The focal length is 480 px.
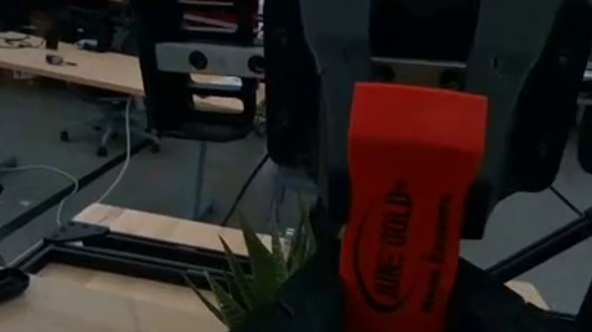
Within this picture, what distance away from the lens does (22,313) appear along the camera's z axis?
0.33 metres

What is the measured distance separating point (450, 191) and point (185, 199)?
8.902 feet

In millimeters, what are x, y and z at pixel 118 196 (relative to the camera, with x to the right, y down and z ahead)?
(-959, 168, 2694)

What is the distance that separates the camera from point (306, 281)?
8.1 centimetres

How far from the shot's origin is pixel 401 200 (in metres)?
0.08

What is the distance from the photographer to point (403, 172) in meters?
0.07

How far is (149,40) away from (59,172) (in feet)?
10.17

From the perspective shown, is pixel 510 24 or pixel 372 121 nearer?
pixel 372 121

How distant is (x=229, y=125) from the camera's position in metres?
0.18

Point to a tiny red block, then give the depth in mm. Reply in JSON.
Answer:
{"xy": [413, 224], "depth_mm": 77}

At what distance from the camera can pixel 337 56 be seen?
0.12 metres

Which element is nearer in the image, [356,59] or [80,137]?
[356,59]

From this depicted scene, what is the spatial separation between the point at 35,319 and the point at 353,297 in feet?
1.02

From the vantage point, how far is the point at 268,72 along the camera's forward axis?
0.14 metres

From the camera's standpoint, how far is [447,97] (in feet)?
0.24

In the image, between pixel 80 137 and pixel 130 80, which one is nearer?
pixel 130 80

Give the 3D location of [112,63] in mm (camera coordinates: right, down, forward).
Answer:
(-878, -490, 2414)
